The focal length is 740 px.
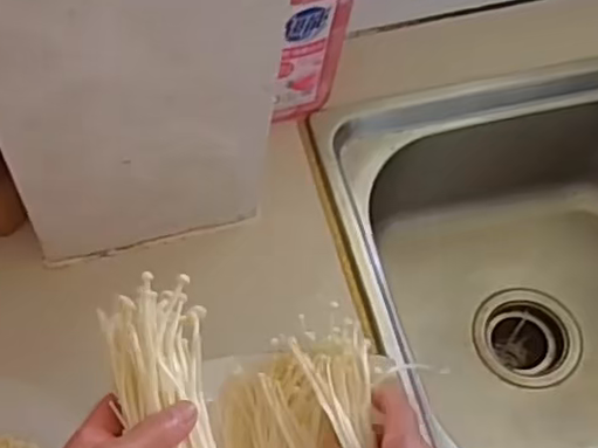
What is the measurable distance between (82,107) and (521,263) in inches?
22.67

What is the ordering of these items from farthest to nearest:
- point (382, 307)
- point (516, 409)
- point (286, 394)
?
1. point (516, 409)
2. point (382, 307)
3. point (286, 394)

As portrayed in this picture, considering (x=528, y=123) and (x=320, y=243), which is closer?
(x=320, y=243)

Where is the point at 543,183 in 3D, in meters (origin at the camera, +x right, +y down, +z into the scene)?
(0.253, -0.039, 0.878)

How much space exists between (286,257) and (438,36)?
0.30m

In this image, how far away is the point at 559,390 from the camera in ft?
2.79

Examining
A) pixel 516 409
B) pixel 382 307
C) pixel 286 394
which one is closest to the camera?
pixel 286 394

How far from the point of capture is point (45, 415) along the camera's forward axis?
56.1 cm

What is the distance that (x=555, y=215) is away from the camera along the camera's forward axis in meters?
0.89

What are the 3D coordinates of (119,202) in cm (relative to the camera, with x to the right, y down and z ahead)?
(-14.2, -1.7, 57.7)

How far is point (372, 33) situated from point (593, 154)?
26.7 cm

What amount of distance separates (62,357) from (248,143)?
23.4 centimetres

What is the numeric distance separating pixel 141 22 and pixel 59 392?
315 mm

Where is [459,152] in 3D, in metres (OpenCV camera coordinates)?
(0.162, -0.072, 0.852)

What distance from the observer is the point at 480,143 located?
85.2 centimetres

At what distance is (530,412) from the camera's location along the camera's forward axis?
825mm

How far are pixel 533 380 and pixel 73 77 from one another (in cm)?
60.3

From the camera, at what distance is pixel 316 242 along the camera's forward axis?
649 mm

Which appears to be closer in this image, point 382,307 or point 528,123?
point 382,307

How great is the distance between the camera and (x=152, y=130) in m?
0.51

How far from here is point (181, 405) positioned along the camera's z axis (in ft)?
1.35

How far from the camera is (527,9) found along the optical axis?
80.2 centimetres
